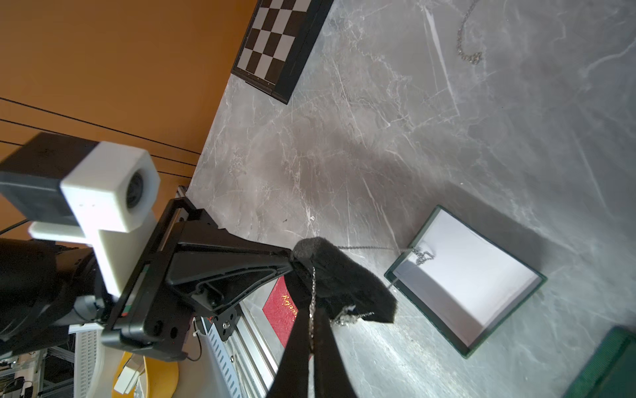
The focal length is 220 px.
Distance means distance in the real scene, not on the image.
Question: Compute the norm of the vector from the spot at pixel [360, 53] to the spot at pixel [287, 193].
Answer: Roughly 21.5 centimeters.

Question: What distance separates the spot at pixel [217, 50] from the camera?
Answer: It's about 54.4 centimeters away.

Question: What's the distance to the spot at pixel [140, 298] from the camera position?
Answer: Around 13.3 centimeters.

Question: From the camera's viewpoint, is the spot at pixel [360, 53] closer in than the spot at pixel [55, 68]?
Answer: yes

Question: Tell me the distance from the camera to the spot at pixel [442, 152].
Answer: Around 22.8 centimeters.

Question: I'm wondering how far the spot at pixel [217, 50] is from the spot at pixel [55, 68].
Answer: The distance is about 29.8 centimeters.

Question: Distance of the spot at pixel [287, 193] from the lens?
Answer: Depth: 36.0 centimeters.

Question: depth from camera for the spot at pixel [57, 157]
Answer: Maybe 9.3 centimeters.

